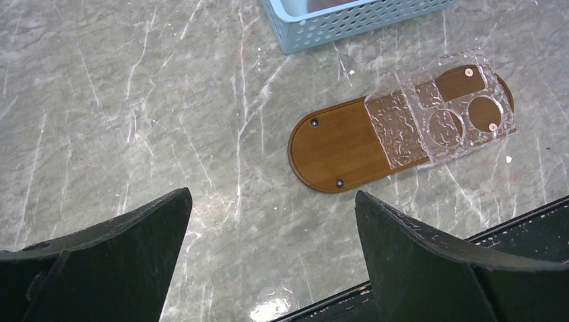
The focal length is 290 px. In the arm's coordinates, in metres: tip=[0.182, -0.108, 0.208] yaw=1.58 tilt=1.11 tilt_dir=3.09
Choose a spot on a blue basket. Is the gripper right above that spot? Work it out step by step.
Blue basket: pixel (304, 30)
Where the gripper would land: (258, 214)
Error right in the image ≈ 0.044 m
Error up in the image ≈ 0.207 m
Image right, in the arm's axes = (cos(yaw), sin(yaw)) = (cos(1.58), sin(1.58)) = (-0.009, 1.000)
Image up, in the arm's axes = (-sin(yaw), cos(yaw)) = (-1.000, -0.009)
Move = error right * image right + error up * image up = 0.044 * (-0.009, 1.000) + 0.207 * (-1.000, -0.009) = (-0.207, 0.042) m
Target = tip + move = (0.182, -0.108) + (-0.207, 0.042) = (-0.025, -0.066) m
Length of the move = sqrt((-0.207)^2 + 0.042^2) = 0.211 m
Lined up (within 0.02 m)? 0.211 >= 0.02, so no
